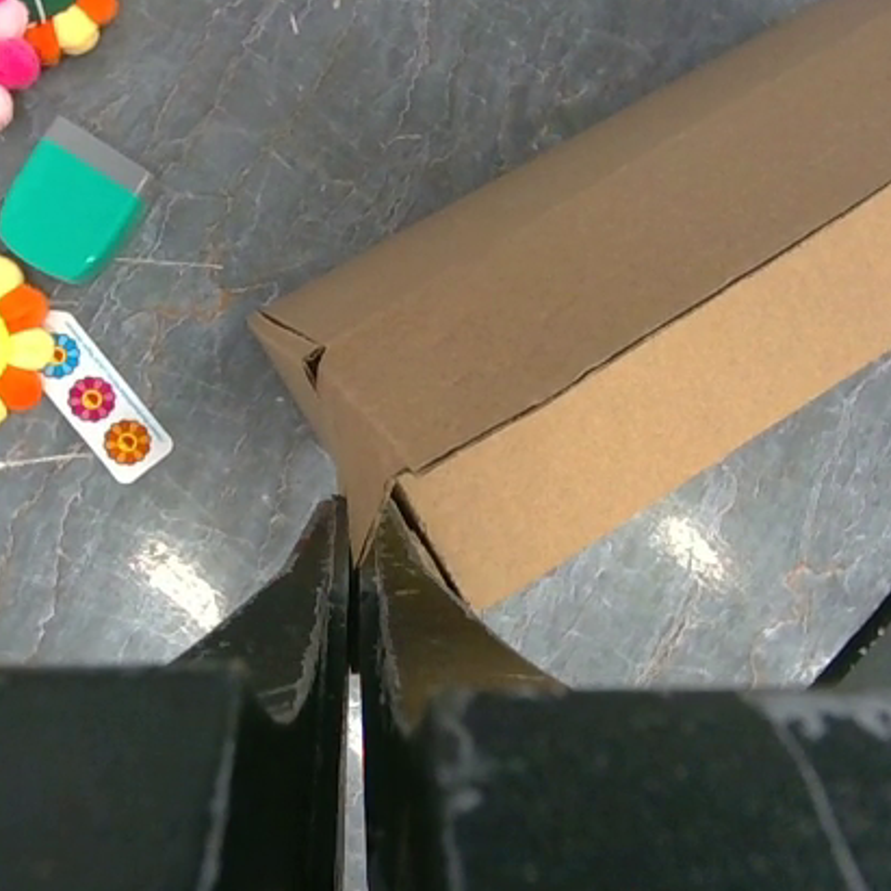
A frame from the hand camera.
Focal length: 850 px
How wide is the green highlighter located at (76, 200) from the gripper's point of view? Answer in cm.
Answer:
I'd put it at 4.4 cm.
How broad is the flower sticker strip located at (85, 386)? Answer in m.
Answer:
Probably around 0.026 m.
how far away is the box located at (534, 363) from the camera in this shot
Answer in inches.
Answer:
Approximately 5.8 in.
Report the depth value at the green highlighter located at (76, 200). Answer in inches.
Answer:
The green highlighter located at (76, 200) sits about 12.2 in away.
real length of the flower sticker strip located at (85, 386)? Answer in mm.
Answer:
My estimate is 59 mm.
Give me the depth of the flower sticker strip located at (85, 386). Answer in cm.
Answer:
Maybe 32.8 cm.
